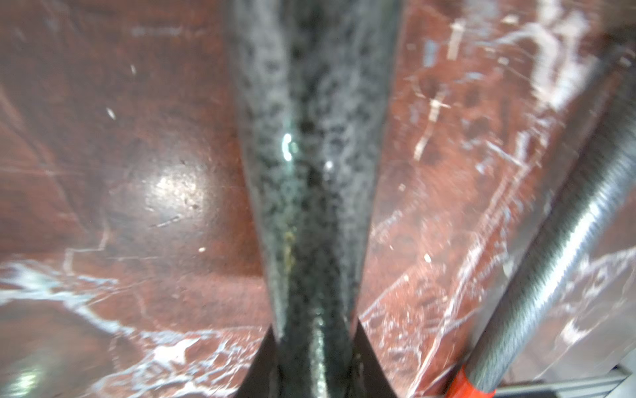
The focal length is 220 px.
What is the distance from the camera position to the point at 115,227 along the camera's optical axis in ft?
0.28

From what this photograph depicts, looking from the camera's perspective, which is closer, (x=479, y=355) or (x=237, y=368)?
(x=237, y=368)

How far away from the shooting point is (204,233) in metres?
0.10

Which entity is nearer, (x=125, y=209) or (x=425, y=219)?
(x=125, y=209)

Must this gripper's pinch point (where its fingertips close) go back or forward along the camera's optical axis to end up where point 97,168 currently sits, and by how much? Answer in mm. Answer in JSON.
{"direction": "back", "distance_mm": 18}

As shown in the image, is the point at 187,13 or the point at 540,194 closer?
the point at 187,13

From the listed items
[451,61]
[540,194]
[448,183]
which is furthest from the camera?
[540,194]

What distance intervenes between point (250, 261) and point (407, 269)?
0.09 metres

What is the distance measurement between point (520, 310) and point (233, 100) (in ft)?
0.67

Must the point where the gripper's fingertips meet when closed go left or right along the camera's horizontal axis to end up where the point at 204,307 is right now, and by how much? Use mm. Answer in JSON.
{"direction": "left", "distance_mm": 56}

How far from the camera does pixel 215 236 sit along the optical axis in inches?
3.85

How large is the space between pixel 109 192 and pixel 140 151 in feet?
0.06

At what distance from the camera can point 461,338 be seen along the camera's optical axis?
0.620ft

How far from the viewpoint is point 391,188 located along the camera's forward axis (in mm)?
110

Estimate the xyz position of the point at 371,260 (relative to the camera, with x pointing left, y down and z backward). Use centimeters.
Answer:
(-3.1, 3.3, -12.7)

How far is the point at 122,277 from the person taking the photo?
0.10 meters

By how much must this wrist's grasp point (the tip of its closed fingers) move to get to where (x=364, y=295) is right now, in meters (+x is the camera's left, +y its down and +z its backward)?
(-0.029, 0.005, -0.042)

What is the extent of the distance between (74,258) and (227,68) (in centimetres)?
9.2

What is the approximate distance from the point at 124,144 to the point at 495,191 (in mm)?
178

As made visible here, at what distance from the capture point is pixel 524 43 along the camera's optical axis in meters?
0.10

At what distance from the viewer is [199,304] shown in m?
0.11

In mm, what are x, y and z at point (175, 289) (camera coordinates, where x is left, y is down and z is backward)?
(66, 40, -103)

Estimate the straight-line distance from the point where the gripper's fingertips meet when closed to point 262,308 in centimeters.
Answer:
4.0

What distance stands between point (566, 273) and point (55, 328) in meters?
0.27

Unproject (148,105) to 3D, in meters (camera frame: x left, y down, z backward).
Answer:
(0.056, -0.028, -0.074)

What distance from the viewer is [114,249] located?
3.53 inches

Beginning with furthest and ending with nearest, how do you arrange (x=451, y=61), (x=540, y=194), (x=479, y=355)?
1. (x=479, y=355)
2. (x=540, y=194)
3. (x=451, y=61)
